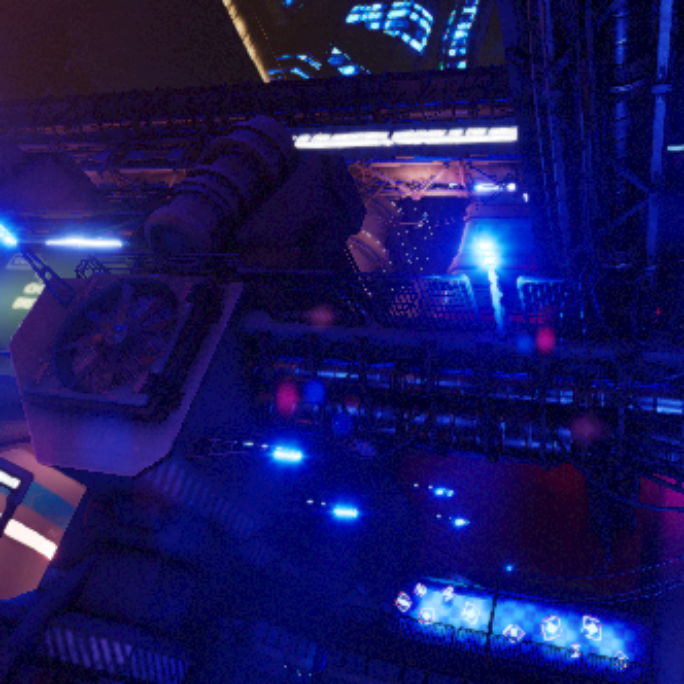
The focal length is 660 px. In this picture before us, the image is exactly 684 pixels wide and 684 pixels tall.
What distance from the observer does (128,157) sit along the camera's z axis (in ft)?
205

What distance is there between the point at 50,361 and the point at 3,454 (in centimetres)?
1867

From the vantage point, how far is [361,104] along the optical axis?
54423mm

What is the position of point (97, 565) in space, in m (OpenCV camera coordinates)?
(-6.80, 6.46, 19.90)

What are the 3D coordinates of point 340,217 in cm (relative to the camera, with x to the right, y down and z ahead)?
(23, -648, 3529)

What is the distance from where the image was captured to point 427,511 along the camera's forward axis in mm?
35753

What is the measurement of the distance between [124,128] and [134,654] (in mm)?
52519

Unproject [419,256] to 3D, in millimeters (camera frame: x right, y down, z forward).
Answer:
(8409, -8670, 67668)

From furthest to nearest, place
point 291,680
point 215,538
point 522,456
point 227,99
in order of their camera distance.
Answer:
point 227,99 > point 291,680 > point 215,538 > point 522,456

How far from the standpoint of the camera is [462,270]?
44775mm

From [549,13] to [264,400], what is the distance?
13.5m

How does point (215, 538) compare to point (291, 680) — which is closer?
point (215, 538)

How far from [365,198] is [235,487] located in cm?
4050

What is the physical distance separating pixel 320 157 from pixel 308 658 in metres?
22.5

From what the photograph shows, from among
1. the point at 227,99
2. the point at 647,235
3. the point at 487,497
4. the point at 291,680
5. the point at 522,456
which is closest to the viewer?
the point at 647,235

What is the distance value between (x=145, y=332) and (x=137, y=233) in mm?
14424

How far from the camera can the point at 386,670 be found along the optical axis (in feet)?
83.3

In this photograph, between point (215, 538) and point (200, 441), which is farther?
point (215, 538)

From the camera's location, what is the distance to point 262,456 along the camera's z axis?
21.4m

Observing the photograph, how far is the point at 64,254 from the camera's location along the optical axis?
103 feet

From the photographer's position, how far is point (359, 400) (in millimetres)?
19360

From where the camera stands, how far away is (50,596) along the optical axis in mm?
20846

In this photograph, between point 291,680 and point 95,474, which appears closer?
point 95,474
